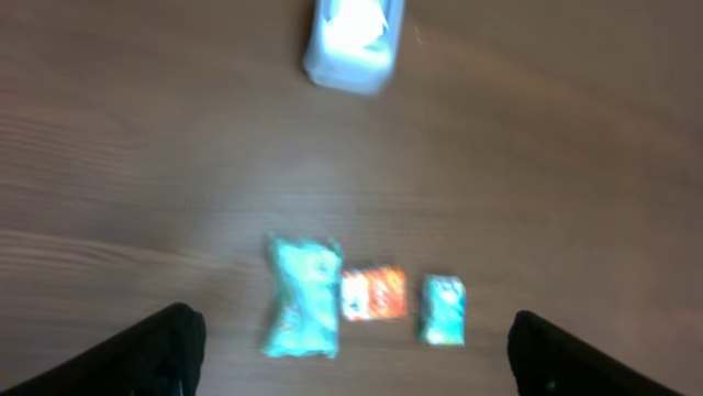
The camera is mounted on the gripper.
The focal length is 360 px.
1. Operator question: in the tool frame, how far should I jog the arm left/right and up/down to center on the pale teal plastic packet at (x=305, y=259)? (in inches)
left: 2.0 inches / down: 6.3 inches
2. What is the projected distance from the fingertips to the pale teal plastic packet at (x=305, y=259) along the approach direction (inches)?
9.9 inches
